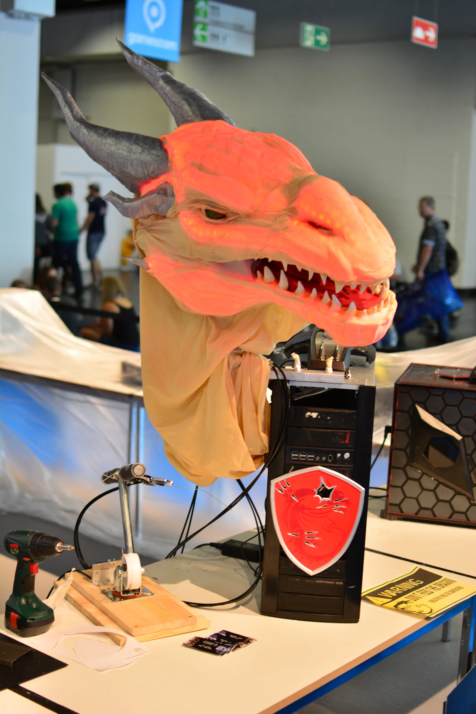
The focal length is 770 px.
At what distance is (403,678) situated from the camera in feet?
8.07

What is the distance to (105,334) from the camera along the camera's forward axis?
5.68m

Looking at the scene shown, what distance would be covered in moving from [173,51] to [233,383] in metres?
5.58

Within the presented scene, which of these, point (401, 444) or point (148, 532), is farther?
point (148, 532)

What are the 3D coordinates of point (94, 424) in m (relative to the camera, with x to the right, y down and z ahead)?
(-0.65, 0.30, 3.46)

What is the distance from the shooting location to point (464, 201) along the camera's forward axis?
8.01 meters

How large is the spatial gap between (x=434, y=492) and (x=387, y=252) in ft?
3.59

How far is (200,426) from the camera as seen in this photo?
1588 millimetres

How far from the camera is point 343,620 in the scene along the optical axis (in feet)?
5.14

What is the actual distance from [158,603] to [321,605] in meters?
0.33

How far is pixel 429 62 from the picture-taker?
7.91 metres

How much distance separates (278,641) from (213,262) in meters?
0.73

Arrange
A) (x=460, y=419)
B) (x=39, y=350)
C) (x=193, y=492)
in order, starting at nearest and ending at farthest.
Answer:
1. (x=460, y=419)
2. (x=193, y=492)
3. (x=39, y=350)

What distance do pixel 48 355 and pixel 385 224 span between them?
199 inches

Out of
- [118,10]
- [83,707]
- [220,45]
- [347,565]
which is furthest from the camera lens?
[118,10]

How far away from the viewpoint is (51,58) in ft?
38.0

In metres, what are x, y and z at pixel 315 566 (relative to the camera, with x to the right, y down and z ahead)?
(0.16, 0.42, 1.55)

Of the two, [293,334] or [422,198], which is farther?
[422,198]

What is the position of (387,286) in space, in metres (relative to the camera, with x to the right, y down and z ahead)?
(0.26, -0.13, 1.37)

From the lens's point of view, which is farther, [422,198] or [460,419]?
[422,198]

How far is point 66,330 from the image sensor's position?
4254 mm

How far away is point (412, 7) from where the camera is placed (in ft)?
26.1

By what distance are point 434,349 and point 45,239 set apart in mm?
7671
